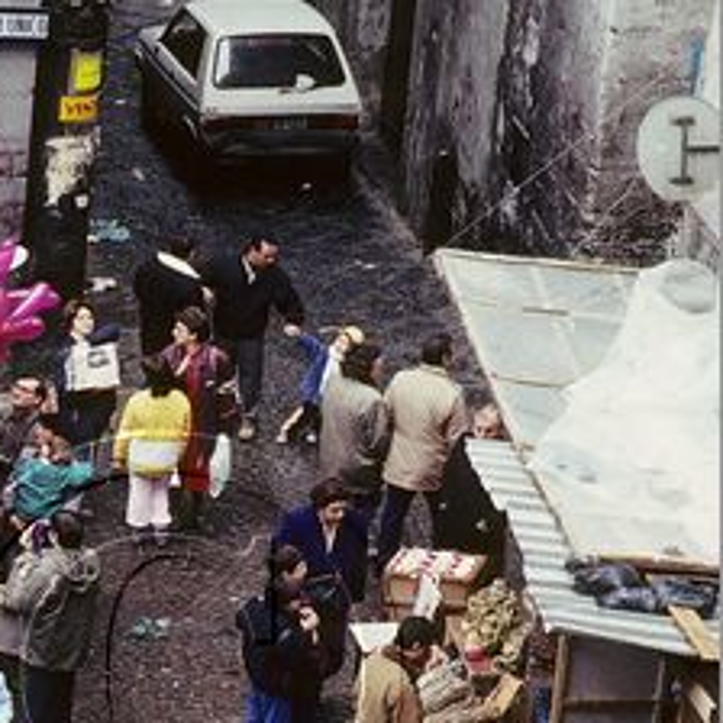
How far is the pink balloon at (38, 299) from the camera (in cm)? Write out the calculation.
Endpoints: (18, 299), (61, 299)
Real span ≈ 23.1 cm
Apparent span = 61 - 18 = 43 px
Focal length ≈ 3710 px
Distance from the camera = focal length · real span / apparent span = 3710 · 23.1 / 43 = 1993.0 cm
